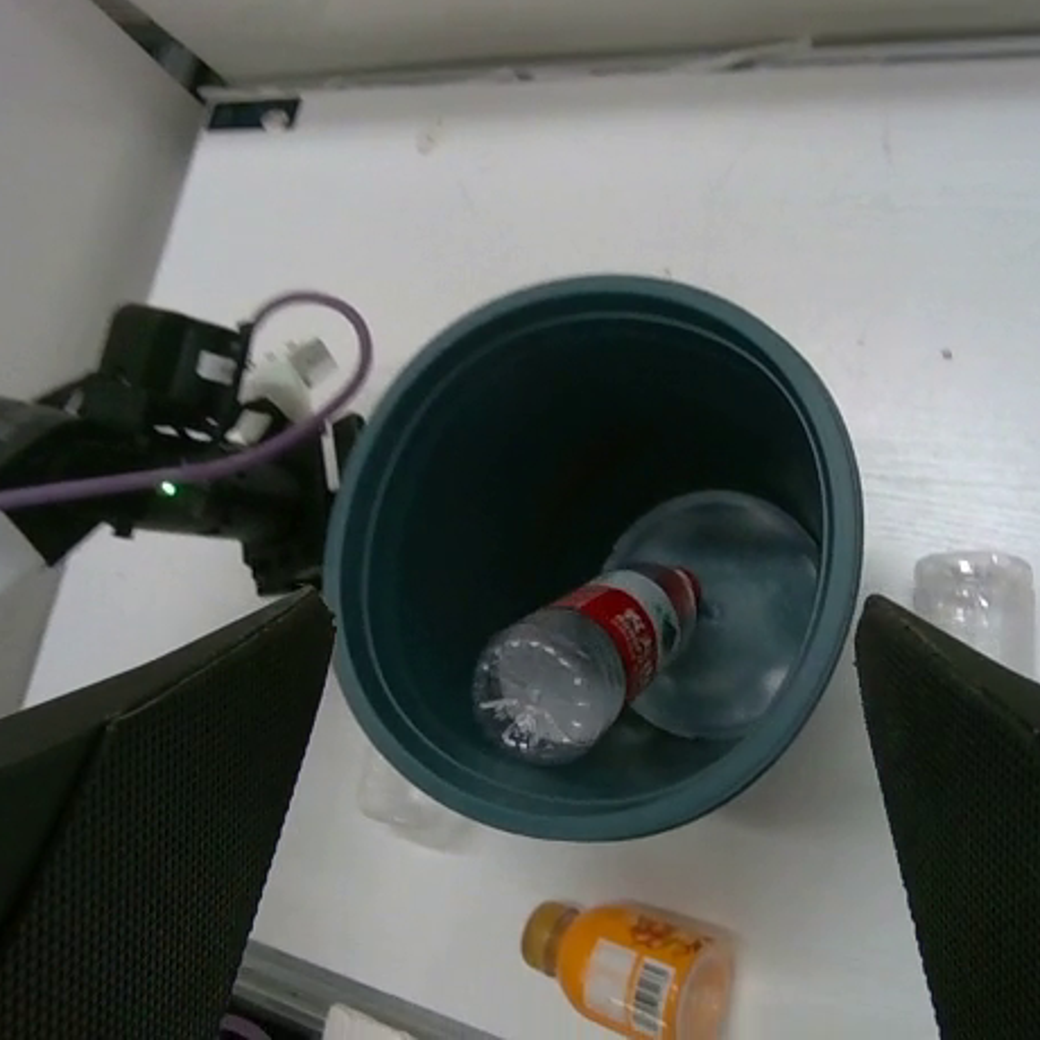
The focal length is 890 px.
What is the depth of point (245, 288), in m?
0.79
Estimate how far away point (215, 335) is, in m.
0.48
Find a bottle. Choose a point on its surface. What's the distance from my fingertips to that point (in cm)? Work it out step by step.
Where the fingertips would meet: pixel (589, 609), depth ≈ 14.9 cm
Bottle: pixel (638, 971), depth ≈ 47.8 cm
Forward = object depth - fingertip depth = 47.8 - 14.9 = 32.9 cm
Right of the fingertips ≈ 1.3 cm
Down from the fingertips ≈ 23.3 cm
Total distance = sqrt(forward^2 + right^2 + down^2) = sqrt(32.9^2 + 1.3^2 + 23.3^2) = 40.3 cm
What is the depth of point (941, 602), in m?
0.53
